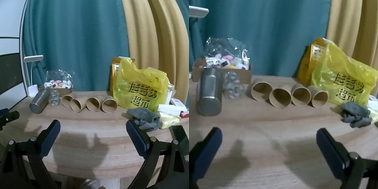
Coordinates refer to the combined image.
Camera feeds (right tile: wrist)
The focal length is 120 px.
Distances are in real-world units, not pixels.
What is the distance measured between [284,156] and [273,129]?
8.3cm

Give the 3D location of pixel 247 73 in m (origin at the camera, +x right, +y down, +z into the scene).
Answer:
(-0.141, -0.083, 0.466)

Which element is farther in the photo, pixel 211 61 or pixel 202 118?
pixel 211 61

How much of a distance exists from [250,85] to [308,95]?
224mm

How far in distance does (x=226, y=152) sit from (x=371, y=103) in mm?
555

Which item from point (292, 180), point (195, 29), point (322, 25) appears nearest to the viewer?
point (292, 180)

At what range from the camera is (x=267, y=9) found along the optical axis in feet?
1.67

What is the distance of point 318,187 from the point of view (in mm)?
178

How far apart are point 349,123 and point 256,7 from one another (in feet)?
2.10

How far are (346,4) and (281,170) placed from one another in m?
0.82

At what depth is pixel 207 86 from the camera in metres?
0.28

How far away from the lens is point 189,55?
1.475ft

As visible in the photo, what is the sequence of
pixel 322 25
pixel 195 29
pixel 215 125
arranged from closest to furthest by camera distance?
pixel 215 125 → pixel 195 29 → pixel 322 25

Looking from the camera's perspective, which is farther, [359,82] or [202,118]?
[359,82]

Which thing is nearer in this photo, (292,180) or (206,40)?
(292,180)

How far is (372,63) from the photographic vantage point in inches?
25.93

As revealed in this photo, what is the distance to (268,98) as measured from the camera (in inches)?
16.41

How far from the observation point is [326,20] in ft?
1.83

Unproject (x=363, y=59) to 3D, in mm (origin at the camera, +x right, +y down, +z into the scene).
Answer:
(543, -228, 693)

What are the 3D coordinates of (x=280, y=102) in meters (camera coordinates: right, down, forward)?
(-0.009, 0.029, 0.423)

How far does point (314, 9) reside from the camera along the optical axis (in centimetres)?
52.3

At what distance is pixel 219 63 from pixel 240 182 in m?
0.46

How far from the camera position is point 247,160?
0.641 feet
